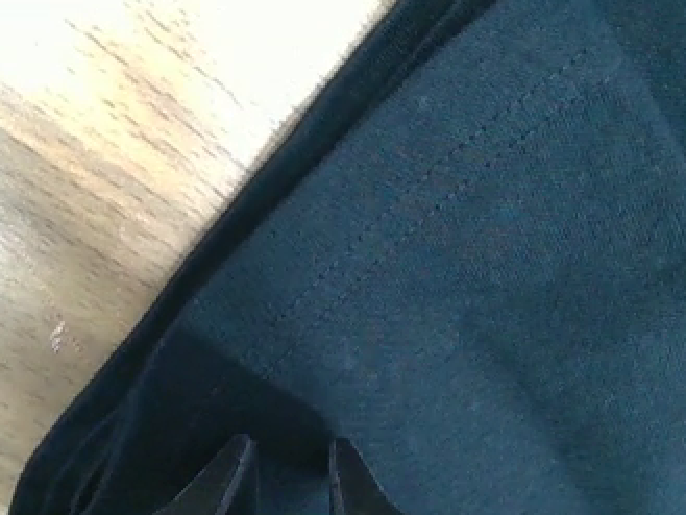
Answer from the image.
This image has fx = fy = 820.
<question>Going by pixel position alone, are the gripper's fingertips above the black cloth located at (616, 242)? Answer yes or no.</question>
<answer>no</answer>
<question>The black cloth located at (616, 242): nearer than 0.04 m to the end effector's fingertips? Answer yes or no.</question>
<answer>no</answer>
